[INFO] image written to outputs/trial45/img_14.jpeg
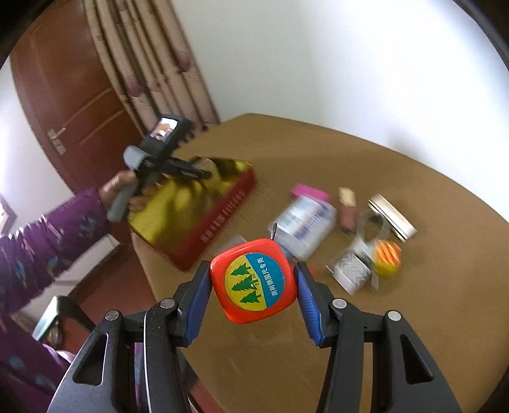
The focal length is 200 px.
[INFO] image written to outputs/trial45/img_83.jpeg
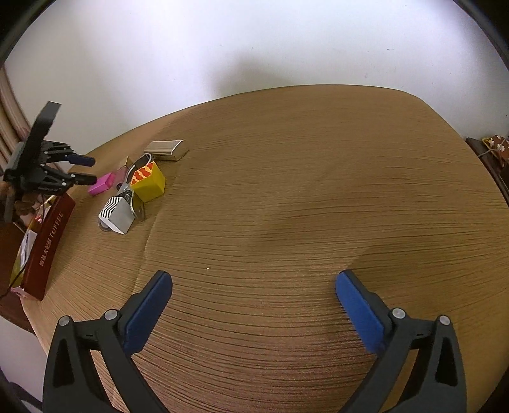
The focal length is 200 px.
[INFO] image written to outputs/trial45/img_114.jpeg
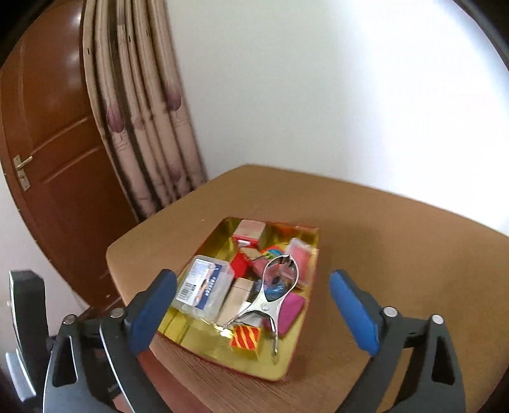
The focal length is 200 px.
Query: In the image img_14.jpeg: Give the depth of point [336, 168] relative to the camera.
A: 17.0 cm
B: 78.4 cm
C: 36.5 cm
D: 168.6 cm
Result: C
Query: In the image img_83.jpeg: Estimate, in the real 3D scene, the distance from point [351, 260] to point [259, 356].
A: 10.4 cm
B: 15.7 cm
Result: A
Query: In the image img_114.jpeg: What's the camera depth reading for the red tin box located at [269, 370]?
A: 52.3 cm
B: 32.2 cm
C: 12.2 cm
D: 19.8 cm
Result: D
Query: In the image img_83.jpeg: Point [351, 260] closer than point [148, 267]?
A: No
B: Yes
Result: B
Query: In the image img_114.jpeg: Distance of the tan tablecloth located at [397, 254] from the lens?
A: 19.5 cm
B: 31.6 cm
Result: B
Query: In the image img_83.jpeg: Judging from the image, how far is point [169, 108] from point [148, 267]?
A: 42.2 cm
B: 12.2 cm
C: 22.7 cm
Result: A
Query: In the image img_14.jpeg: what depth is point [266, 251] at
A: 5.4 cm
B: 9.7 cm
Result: B
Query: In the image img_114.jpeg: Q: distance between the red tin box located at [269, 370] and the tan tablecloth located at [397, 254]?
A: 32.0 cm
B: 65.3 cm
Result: A
